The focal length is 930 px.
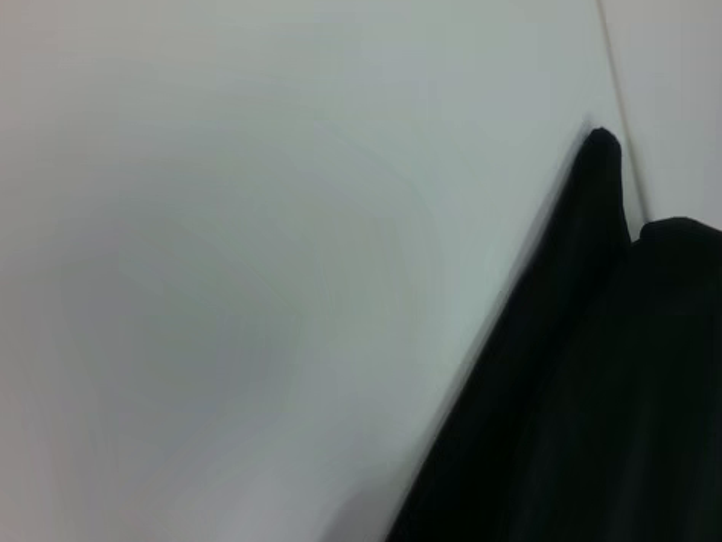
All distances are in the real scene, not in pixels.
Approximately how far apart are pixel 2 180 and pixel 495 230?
155 millimetres

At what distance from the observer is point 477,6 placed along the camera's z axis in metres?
0.243

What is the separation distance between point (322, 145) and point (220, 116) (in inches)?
1.20

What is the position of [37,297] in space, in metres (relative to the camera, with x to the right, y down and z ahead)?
(-0.045, 0.004, 0.128)

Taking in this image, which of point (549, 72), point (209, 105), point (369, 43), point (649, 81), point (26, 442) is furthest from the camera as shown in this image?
point (649, 81)

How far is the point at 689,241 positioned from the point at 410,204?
0.141m

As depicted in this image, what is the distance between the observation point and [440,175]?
227mm

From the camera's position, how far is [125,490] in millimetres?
141

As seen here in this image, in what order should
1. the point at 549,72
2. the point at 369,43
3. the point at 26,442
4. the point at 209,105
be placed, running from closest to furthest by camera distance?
1. the point at 26,442
2. the point at 209,105
3. the point at 369,43
4. the point at 549,72

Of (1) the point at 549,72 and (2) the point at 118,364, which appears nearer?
(2) the point at 118,364

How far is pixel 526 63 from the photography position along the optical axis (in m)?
0.269

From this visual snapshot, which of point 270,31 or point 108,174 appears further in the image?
point 270,31

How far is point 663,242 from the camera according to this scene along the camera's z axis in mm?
315

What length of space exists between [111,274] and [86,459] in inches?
1.09

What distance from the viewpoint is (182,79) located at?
0.500 feet

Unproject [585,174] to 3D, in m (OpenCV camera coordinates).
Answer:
(0.069, -0.030, 0.293)

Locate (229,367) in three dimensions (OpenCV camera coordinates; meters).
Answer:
(-0.023, 0.017, 0.161)

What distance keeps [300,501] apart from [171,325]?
0.165ft

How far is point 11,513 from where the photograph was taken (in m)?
0.123

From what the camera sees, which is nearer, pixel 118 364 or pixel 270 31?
pixel 118 364

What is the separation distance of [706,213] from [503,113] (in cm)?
21.0

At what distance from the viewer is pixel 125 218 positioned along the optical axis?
141mm

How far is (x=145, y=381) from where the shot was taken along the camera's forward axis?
0.145 meters
